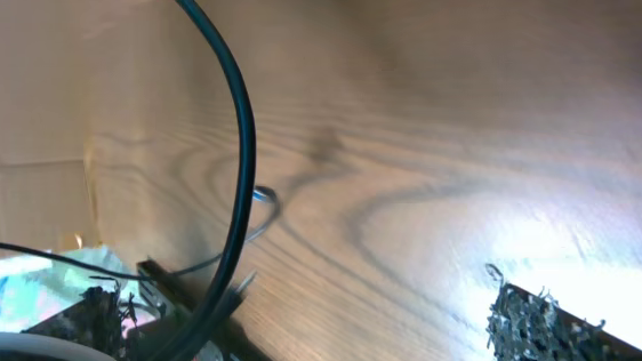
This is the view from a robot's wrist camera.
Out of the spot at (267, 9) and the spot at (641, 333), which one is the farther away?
spot at (267, 9)
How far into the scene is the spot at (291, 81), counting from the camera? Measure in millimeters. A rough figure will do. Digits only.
284
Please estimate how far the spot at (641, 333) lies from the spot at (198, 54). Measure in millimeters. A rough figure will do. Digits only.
399
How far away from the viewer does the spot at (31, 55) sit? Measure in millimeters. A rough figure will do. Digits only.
731
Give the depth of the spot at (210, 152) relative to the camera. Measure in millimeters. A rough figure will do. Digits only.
392
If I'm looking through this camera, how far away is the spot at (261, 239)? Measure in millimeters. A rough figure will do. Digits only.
341
